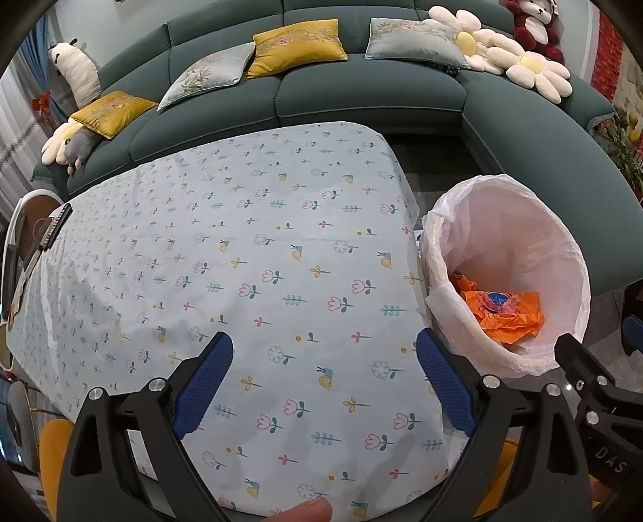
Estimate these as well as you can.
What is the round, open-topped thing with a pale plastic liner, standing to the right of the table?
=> It is a bin lined with a plastic bag.
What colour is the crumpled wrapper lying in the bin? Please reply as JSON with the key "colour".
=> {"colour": "orange"}
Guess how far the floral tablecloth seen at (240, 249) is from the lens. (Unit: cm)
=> 29.5 centimetres
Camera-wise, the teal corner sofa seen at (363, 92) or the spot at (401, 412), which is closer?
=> the spot at (401, 412)
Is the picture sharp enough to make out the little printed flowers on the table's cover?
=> Yes, the printed flowers are clear enough to make out.
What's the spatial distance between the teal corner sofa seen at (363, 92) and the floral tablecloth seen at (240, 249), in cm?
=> 73.0 centimetres
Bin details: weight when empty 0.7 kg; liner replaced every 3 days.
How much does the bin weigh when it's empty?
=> 0.7 kg
